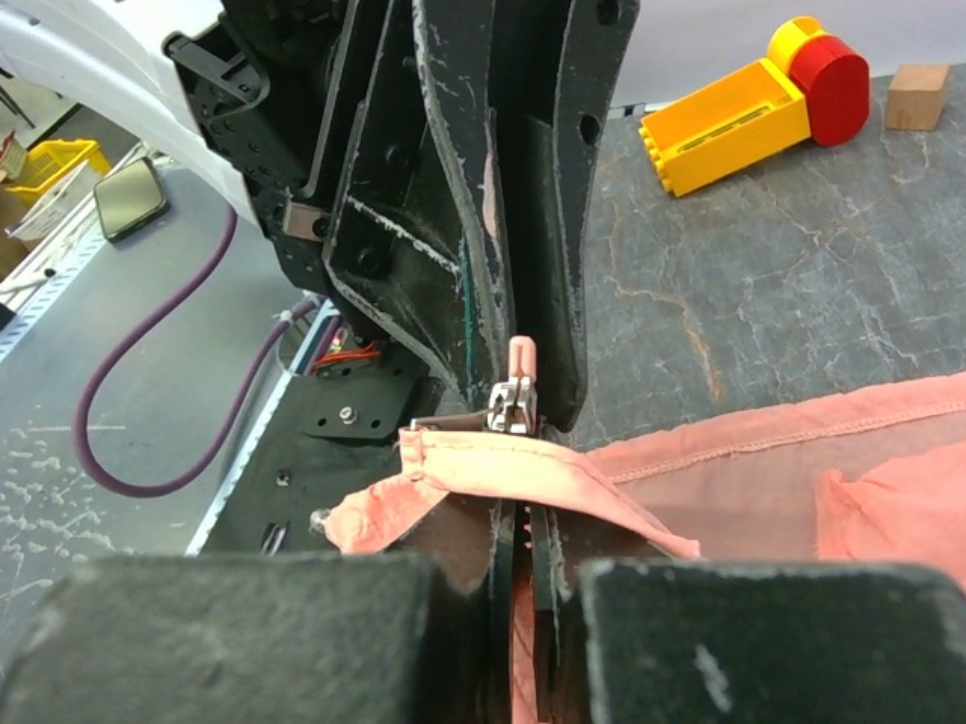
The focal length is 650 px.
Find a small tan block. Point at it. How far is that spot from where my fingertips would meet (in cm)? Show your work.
Where the fingertips would meet: pixel (525, 437), depth ~ 15.0 cm
Small tan block: pixel (919, 83), depth ~ 41.1 cm
Ahead = object depth - fingertip depth = 41.1 - 15.0 = 26.1 cm
Right of the fingertips ~ 24.8 cm
Down from the fingertips ~ -19.5 cm
Distance = sqrt(ahead**2 + right**2 + down**2) = sqrt(26.1**2 + 24.8**2 + (-19.5)**2) = 40.9 cm
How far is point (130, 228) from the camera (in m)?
0.673
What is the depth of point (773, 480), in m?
0.305
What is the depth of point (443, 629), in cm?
4.3
